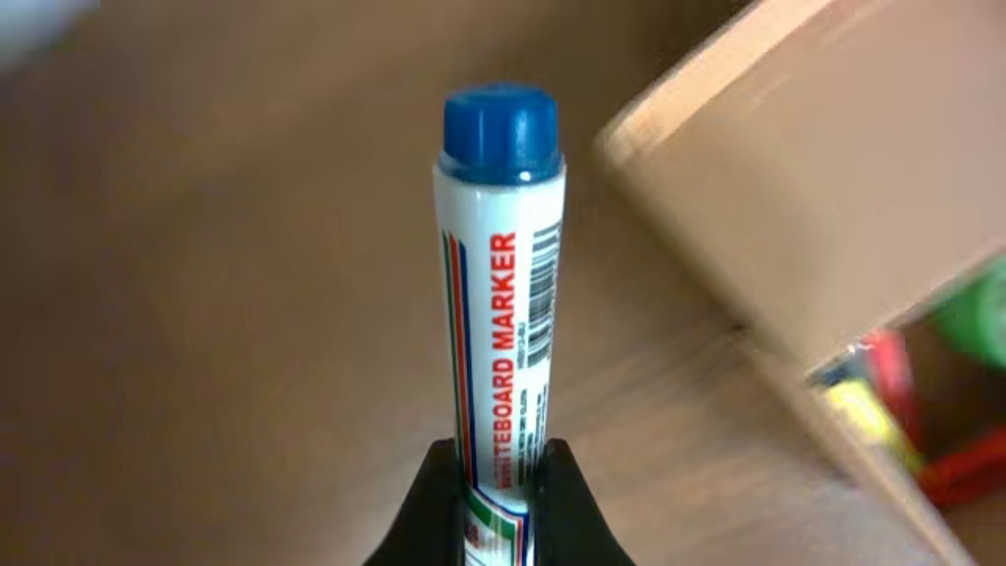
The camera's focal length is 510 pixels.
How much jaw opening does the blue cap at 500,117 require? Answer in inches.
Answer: 0.5 inches.
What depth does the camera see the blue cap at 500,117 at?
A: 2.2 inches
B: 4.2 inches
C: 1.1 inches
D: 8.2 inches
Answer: A
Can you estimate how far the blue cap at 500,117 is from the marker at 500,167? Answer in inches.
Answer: 0.2 inches.
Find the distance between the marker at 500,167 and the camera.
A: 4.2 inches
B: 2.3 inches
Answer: B
